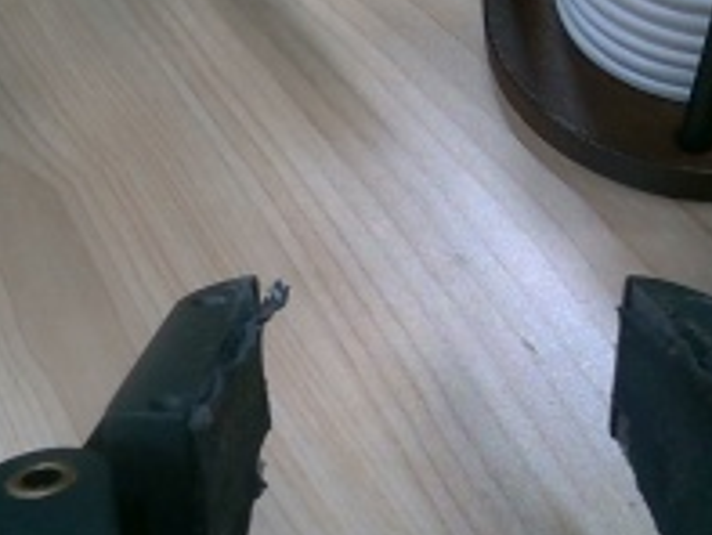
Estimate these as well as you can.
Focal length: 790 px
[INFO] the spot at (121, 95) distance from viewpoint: 0.216 m
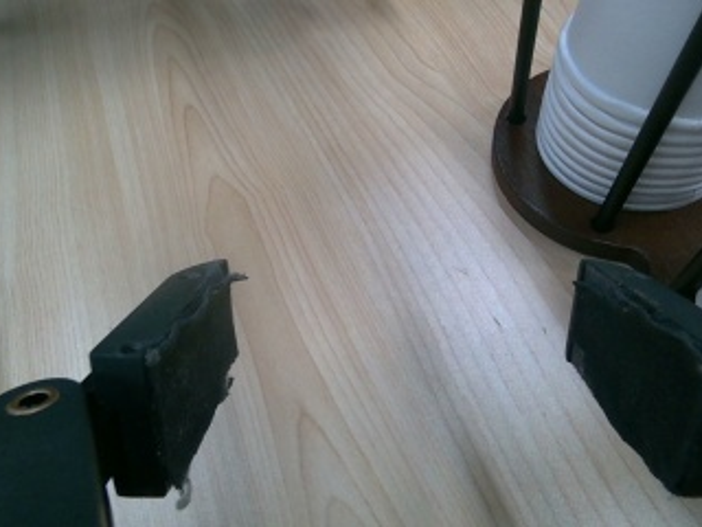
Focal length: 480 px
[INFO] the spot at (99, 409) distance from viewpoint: 0.068 m
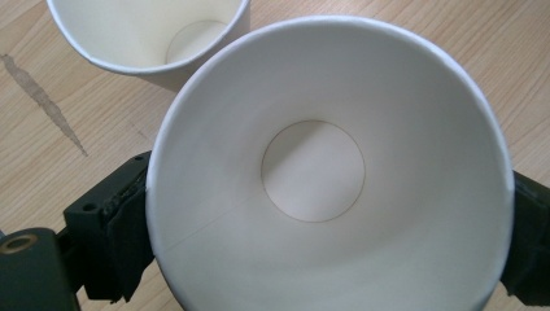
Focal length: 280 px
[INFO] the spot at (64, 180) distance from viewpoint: 0.175 m
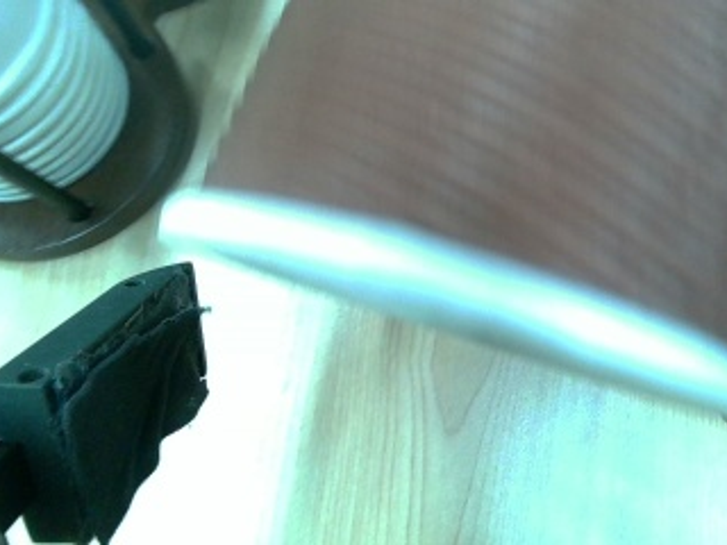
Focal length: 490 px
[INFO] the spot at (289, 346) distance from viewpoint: 0.173 m
